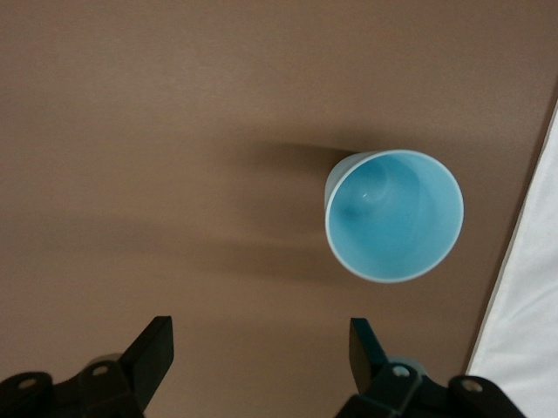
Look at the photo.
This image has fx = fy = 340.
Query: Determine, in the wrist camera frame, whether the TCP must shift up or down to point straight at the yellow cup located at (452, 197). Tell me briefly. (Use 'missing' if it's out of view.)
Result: missing
